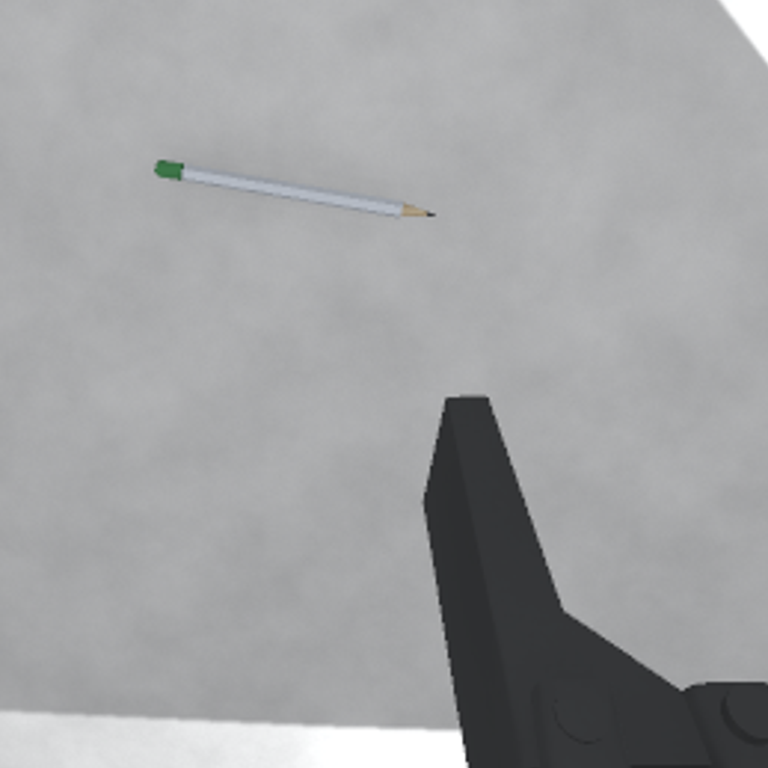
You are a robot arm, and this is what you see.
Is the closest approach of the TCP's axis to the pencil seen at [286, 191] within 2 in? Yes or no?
no
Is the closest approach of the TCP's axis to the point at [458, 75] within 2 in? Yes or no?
no
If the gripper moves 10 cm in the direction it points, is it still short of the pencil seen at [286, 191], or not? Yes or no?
yes
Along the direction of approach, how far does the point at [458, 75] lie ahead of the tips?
Roughly 0.267 m ahead of the tips.
